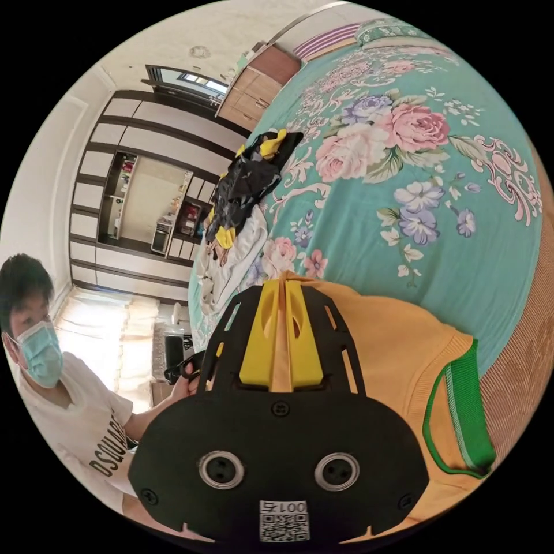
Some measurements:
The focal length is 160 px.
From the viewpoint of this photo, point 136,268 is two hundred thirty-three centimetres away.
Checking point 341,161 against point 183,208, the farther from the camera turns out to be point 183,208.
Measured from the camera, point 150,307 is two hundred fifty-seven centimetres away.
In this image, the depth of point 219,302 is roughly forty-eight centimetres.
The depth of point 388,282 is fifteen centimetres.
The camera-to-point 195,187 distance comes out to two hundred twenty-one centimetres.
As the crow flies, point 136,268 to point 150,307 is seventy-nine centimetres.
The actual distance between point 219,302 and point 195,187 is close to two hundred sixty-eight centimetres.
